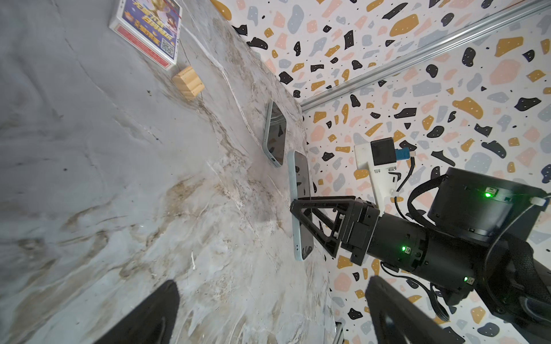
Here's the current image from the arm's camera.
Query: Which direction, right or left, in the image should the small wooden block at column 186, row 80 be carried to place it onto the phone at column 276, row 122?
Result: right
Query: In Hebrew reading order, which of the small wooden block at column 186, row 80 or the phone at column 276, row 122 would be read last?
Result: the small wooden block
